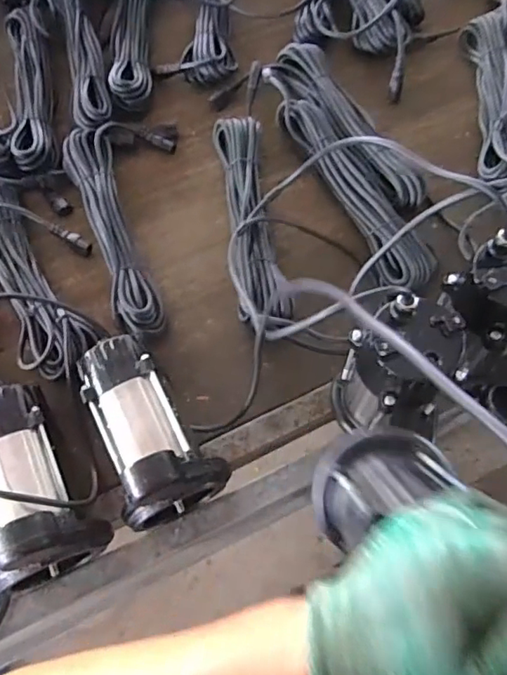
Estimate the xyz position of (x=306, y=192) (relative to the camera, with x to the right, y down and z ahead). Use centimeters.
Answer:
(8.2, -22.3, 83.2)

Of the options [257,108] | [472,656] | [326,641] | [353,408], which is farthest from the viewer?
[257,108]

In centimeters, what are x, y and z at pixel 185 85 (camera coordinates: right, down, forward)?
(-10.9, -40.7, 87.1)

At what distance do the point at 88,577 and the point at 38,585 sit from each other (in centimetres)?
5.1

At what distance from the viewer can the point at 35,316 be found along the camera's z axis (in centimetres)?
68.9

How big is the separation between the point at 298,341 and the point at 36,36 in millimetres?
675

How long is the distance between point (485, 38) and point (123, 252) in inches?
26.46

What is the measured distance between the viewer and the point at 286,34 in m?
0.940

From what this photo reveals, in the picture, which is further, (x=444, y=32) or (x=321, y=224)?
(x=444, y=32)

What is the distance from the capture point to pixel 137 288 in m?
0.693

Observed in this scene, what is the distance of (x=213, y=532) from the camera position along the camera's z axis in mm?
621

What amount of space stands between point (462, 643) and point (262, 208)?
612 mm

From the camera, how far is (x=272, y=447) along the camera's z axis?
0.658 meters

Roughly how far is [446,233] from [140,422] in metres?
0.498

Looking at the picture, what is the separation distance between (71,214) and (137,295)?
221 mm

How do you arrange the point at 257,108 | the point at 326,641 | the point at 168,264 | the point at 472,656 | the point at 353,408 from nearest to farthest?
the point at 472,656, the point at 326,641, the point at 353,408, the point at 168,264, the point at 257,108

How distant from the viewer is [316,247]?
767 mm

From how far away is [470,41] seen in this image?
0.896 metres

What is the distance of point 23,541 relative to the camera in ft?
1.544

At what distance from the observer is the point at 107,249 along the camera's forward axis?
71.9 centimetres

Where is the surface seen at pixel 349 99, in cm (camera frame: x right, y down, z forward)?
(14.8, -36.8, 83.6)

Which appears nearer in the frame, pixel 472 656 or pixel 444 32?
pixel 472 656

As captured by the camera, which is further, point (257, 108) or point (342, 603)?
point (257, 108)
